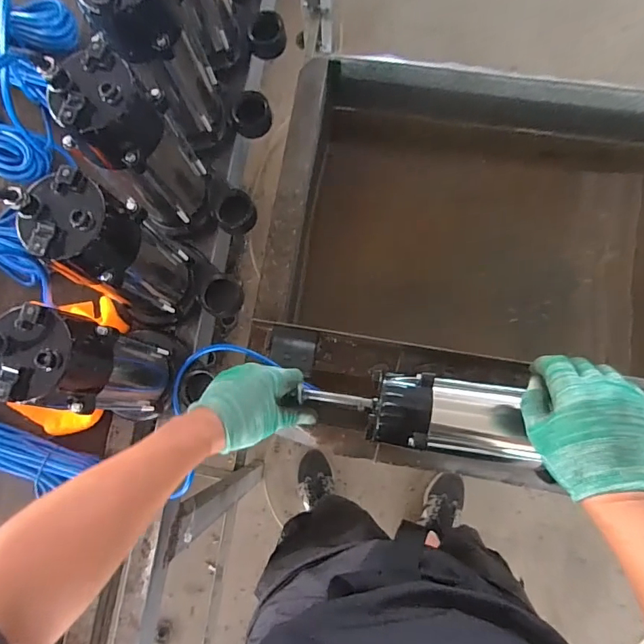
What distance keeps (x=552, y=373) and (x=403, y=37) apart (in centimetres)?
156.7

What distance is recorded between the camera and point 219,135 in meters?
0.646

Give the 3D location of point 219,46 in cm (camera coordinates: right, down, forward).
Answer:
(-14.2, -37.8, 63.2)

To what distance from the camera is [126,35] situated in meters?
0.467

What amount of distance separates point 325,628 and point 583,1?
6.646ft

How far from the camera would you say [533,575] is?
1208mm

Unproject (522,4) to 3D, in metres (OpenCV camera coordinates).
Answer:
(0.689, -1.086, 1.613)

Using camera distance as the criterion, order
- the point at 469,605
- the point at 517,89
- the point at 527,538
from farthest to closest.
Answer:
the point at 527,538
the point at 517,89
the point at 469,605

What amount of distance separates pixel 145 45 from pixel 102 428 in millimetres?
462

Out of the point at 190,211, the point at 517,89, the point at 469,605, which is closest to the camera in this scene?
the point at 469,605

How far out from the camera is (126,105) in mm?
424

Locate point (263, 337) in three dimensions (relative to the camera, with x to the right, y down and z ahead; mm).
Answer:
(-82, 24, 609)

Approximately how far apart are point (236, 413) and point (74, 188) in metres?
0.258

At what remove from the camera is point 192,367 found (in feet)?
1.831

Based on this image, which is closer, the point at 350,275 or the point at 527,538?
the point at 350,275

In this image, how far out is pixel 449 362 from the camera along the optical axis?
592mm

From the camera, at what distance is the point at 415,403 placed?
1.592ft

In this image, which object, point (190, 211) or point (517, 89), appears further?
point (517, 89)

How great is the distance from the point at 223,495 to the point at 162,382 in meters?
0.402

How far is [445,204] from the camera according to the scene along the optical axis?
32.94 inches

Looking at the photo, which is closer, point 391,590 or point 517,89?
point 391,590

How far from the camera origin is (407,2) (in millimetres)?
1600

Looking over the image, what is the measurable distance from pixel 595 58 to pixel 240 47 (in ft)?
4.536
